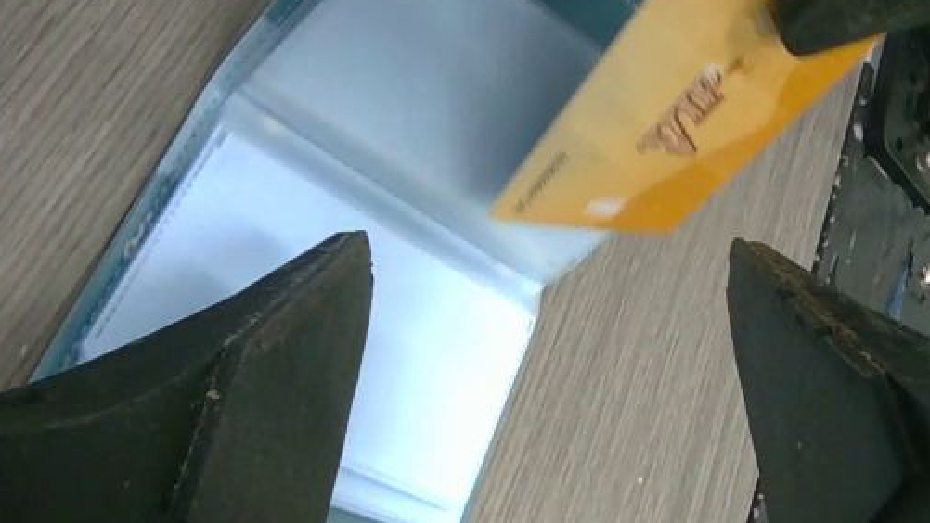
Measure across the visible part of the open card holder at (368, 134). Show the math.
Physical span ≈ 10.0 cm
Edge pixels: (212, 80), (550, 282)
Apparent span = √((550 − 212)² + (282 − 80)²) = 394 px
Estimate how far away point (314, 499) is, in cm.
11.6
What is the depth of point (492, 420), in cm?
20.2
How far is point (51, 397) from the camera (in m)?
0.07
